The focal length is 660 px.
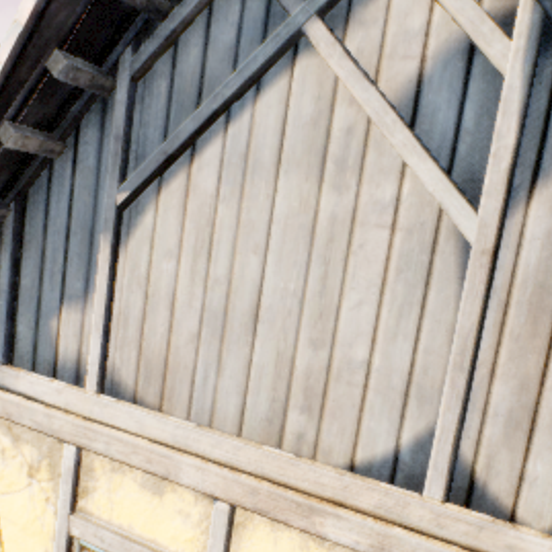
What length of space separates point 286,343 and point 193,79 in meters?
1.14

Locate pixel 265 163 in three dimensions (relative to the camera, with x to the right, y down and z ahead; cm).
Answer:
(-4, -42, 260)

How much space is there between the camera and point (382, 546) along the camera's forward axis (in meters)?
2.22

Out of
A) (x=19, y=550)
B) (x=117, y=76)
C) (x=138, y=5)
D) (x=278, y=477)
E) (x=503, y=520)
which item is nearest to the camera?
(x=503, y=520)

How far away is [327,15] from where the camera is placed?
250cm

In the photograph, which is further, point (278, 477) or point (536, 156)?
point (278, 477)

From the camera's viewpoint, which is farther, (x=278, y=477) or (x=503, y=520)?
(x=278, y=477)

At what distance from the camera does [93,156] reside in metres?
3.03

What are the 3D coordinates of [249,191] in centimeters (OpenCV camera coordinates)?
(-11, -31, 263)

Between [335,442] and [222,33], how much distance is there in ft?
5.40

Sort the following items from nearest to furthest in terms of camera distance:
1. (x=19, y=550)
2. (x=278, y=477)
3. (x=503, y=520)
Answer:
(x=503, y=520), (x=278, y=477), (x=19, y=550)

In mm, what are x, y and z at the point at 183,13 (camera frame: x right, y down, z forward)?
(-372, -1022, 2759)

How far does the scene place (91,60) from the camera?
9.50 ft

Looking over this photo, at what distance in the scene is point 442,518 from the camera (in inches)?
84.7

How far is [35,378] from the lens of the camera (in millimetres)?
3106

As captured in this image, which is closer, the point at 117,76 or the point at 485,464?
the point at 485,464

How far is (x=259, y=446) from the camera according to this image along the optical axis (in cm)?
252

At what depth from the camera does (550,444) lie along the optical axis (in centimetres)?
205

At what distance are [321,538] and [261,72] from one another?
176 cm

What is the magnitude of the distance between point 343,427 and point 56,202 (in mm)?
1739

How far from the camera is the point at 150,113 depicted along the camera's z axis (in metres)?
2.87

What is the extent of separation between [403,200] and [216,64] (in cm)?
97

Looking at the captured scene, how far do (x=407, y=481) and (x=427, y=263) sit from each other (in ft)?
2.51
